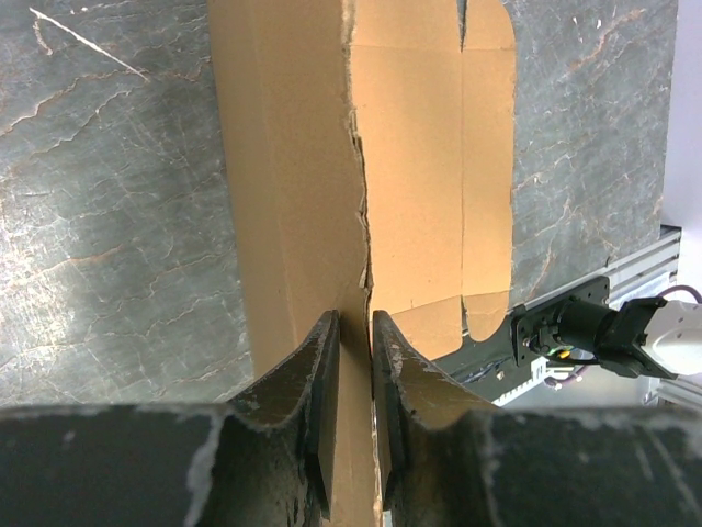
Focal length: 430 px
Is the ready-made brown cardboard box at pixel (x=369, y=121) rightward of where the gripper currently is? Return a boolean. true
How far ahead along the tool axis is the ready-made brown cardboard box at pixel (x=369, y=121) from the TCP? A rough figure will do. approximately 10 inches
